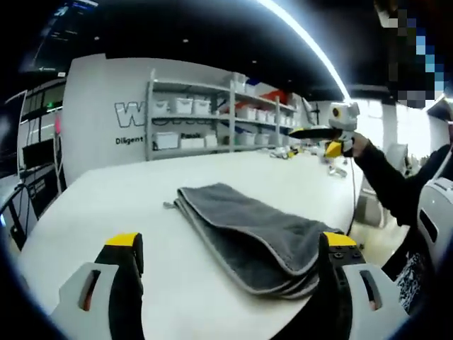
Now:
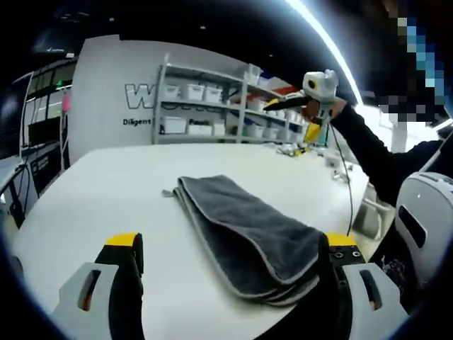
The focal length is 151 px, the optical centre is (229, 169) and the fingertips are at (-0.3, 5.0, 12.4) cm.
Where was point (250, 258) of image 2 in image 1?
[259, 255]
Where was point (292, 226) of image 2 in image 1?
[295, 222]
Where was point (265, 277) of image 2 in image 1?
[276, 270]
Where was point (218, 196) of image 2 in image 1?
[219, 202]
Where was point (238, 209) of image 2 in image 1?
[241, 211]
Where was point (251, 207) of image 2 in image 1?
[253, 209]
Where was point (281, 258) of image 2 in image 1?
[289, 251]
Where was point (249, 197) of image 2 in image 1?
[249, 201]
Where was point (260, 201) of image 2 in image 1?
[260, 203]
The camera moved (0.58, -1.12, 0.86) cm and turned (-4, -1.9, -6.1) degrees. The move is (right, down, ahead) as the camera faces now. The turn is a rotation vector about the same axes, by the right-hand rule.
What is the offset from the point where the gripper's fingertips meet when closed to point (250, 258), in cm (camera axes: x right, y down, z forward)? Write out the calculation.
In image 1: (259, 255)
Lens distortion: too large to triangulate
Estimated depth ≈ 17.9 cm
Right of the camera ≈ 3.0 cm
Down from the camera ≈ 12.2 cm
From the fingertips = (right, down, depth) − fingertips = (3.0, 12.2, 17.9) − (-0.3, 5.0, 12.4) = (3.3, 7.2, 5.5) cm
If I closed now, would that point be between the fingertips? no
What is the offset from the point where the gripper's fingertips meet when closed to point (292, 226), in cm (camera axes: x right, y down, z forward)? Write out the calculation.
In image 1: (295, 222)
Lens distortion: too large to triangulate
Estimated depth ≈ 24.4 cm
Right of the camera ≈ 11.6 cm
Down from the camera ≈ 10.4 cm
From the fingertips = (right, down, depth) − fingertips = (11.6, 10.4, 24.4) − (-0.3, 5.0, 12.4) = (11.9, 5.4, 12.0) cm
If I closed now, would that point be between the fingertips? no
